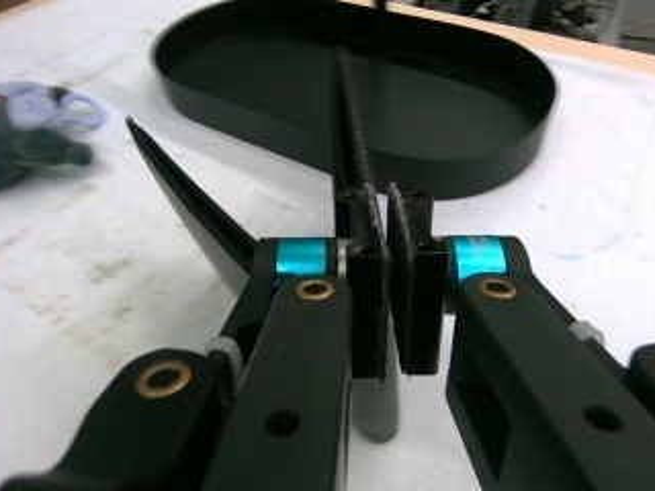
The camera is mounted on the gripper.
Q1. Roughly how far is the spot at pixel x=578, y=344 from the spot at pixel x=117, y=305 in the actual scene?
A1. 21.1 cm.

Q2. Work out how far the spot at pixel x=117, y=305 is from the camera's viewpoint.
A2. 22.0 cm.

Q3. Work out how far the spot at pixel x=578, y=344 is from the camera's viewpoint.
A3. 6.2 cm.

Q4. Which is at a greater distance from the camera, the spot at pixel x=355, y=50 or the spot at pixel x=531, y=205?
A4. The spot at pixel x=355, y=50.

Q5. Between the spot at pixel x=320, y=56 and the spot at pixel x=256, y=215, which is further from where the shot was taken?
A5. The spot at pixel x=320, y=56.

